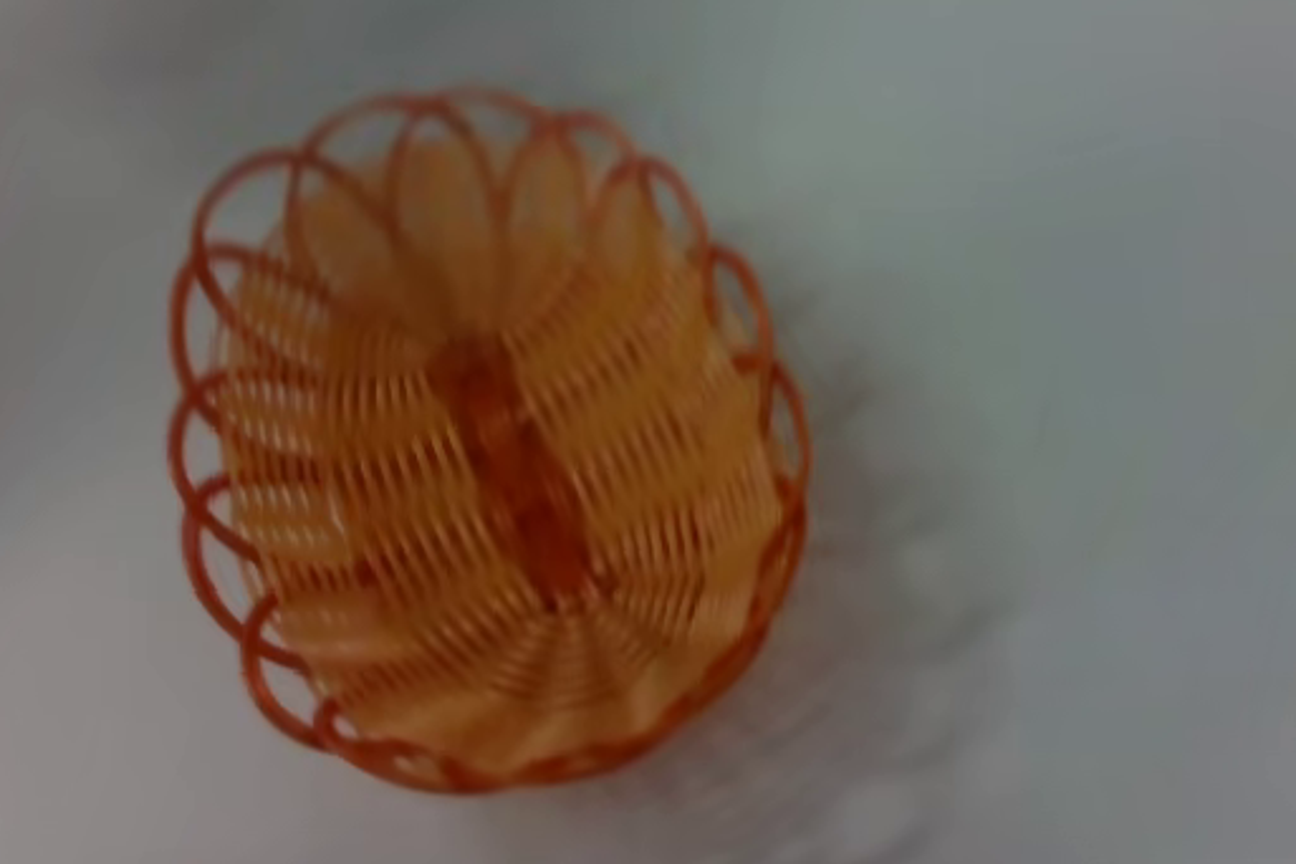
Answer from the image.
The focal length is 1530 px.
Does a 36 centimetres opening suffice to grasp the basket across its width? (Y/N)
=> Y
